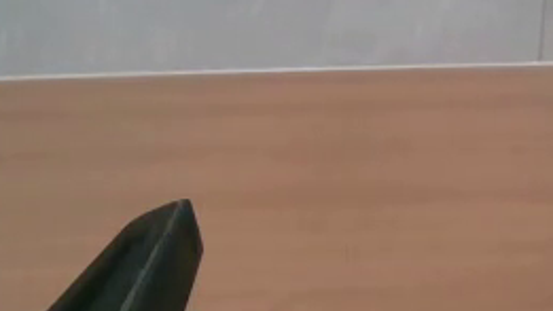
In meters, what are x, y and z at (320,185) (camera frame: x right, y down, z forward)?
(0.040, 0.027, 0.620)

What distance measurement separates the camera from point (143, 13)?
88.1 centimetres

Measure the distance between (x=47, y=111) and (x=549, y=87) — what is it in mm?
562

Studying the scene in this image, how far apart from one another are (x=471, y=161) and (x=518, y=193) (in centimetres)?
7.1

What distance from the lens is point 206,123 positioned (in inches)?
30.09

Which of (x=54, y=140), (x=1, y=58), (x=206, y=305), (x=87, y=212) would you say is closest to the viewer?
(x=206, y=305)

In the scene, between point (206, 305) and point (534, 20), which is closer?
point (206, 305)

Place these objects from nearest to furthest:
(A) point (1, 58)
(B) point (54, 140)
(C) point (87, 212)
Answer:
(C) point (87, 212) → (B) point (54, 140) → (A) point (1, 58)

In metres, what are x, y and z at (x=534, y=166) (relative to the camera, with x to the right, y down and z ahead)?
(0.236, 0.008, 0.616)

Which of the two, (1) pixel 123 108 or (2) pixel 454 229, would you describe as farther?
(1) pixel 123 108

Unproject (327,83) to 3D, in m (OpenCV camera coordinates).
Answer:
(0.062, -0.083, 0.846)

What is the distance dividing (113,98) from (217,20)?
15.2cm

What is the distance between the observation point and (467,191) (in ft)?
1.920

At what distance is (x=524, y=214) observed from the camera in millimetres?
544

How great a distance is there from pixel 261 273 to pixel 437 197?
0.170 m

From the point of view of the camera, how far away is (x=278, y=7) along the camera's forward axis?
0.864m

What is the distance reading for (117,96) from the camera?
85.3 cm

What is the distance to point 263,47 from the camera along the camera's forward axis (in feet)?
2.908

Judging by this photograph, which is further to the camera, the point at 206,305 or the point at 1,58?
the point at 1,58

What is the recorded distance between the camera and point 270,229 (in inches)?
22.06

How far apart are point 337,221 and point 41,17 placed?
502 millimetres

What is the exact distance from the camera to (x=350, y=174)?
2.074 ft

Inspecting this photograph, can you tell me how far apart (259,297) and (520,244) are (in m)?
0.200
